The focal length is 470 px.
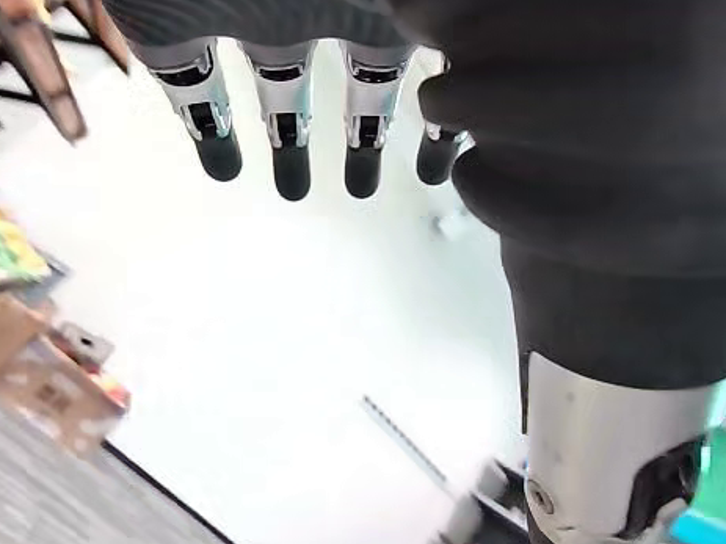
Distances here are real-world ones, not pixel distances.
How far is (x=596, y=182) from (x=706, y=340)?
0.038m

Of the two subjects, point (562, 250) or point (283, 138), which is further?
point (283, 138)

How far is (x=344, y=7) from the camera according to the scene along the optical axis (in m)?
0.085

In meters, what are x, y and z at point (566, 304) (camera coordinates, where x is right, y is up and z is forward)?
(0.035, -0.006, 0.084)

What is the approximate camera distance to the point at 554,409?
0.107 metres

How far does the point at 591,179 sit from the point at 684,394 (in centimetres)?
5.4

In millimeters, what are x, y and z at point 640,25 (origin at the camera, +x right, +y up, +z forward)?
(28, 25, 52)

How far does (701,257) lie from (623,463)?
0.198 ft

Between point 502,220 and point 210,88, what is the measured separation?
85 mm

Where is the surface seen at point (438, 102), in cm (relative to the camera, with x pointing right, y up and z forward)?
(1.1, 2.5, 7.2)

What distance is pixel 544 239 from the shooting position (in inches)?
2.85

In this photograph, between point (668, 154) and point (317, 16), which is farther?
point (317, 16)

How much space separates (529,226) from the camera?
7.3 centimetres

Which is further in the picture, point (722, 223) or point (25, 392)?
point (25, 392)

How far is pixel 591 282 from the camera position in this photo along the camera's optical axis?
7.7 centimetres

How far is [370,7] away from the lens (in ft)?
0.232

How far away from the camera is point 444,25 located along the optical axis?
64mm

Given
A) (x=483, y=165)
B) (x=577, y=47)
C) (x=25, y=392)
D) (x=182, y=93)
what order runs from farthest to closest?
1. (x=25, y=392)
2. (x=182, y=93)
3. (x=483, y=165)
4. (x=577, y=47)

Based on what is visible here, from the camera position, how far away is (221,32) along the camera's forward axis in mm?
91

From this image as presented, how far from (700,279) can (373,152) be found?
0.113 meters

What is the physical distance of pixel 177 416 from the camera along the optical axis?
2126mm

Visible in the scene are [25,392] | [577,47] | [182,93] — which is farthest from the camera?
[25,392]
